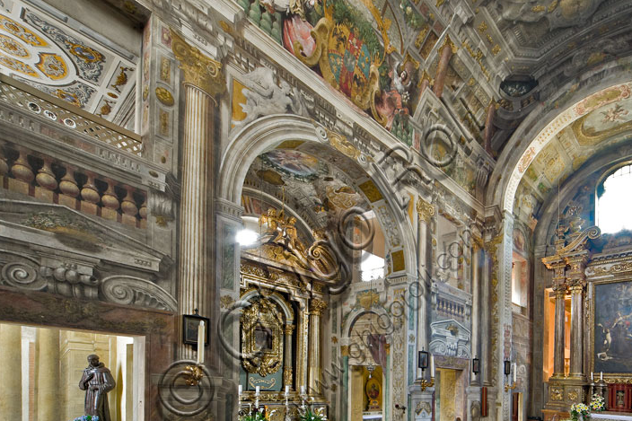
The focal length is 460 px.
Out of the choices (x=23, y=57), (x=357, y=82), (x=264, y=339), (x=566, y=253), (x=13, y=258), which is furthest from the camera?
(x=566, y=253)

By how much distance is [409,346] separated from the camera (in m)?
10.6

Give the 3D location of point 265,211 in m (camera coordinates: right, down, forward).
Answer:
(-1.39, 0.05, 12.78)

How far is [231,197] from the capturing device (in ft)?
22.7

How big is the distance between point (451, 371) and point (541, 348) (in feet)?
18.8

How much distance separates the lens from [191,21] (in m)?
6.73

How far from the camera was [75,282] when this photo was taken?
16.0 ft

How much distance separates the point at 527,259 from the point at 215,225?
14.1 metres

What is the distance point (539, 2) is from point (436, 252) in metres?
6.71

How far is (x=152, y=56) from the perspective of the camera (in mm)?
6213

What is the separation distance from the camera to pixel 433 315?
11332 mm

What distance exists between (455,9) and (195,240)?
8.70 m

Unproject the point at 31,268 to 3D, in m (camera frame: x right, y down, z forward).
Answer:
(-2.83, 0.59, 4.61)

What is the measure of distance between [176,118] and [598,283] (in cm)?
1506

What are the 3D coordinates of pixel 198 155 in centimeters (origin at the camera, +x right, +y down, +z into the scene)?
(-161, -73, 646)

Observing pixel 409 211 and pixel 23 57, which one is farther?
pixel 409 211

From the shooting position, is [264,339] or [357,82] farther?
[264,339]

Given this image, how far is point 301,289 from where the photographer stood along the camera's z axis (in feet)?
42.9

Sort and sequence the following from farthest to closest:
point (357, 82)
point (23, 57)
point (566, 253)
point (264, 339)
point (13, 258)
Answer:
point (566, 253)
point (264, 339)
point (357, 82)
point (23, 57)
point (13, 258)

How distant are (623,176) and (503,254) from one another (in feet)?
19.5

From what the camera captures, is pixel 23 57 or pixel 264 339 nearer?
pixel 23 57

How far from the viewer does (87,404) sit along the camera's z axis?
307 inches

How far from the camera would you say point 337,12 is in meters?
9.53
